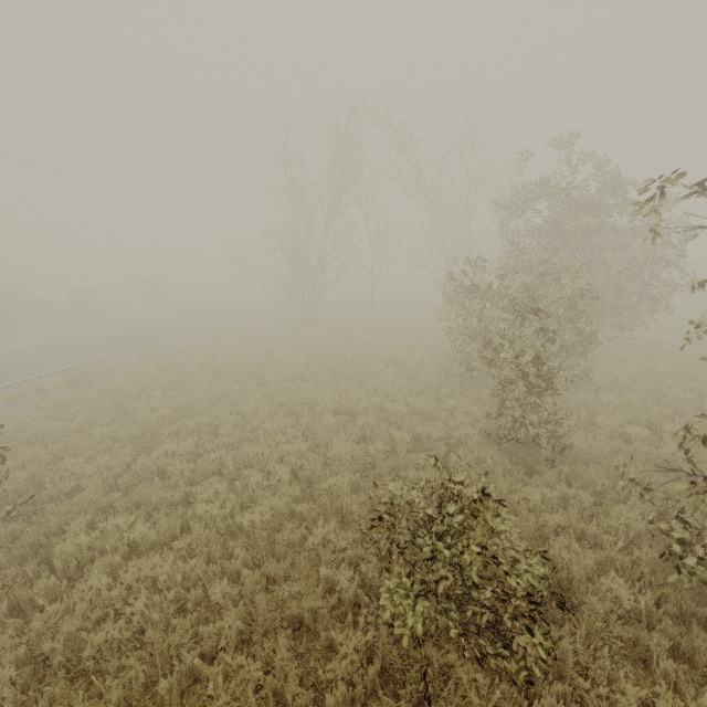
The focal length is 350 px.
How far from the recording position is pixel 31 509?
6.42 meters

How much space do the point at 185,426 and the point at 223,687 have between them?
20.5 feet

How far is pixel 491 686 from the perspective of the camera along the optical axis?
12.9 feet

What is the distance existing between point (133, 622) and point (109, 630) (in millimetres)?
286

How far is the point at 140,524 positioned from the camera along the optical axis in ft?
20.0

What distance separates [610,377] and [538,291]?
11.3 ft

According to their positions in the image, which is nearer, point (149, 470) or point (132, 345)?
point (149, 470)

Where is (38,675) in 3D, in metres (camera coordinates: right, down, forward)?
(-3.61, 3.68, 4.04)

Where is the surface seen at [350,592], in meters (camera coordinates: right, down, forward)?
(-0.04, 3.22, 4.77)

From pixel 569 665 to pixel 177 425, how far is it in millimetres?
8855

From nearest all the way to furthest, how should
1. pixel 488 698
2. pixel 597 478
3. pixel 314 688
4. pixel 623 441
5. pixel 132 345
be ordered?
pixel 488 698 < pixel 314 688 < pixel 597 478 < pixel 623 441 < pixel 132 345

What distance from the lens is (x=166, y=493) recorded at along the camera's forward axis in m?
6.41

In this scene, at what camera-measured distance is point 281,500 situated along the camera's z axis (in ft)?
21.4

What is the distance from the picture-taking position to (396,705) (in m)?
3.51

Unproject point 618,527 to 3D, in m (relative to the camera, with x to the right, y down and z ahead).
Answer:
(4.28, 2.82, 5.72)

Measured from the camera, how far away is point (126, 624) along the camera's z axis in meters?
4.51

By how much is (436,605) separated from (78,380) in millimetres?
14483

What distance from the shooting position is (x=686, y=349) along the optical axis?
13.4m

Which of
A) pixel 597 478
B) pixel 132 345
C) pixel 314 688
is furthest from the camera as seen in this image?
pixel 132 345

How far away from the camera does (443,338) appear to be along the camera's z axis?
16.7 meters

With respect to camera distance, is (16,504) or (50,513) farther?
(16,504)

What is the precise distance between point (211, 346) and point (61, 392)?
262 inches

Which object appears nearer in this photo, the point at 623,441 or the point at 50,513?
the point at 50,513
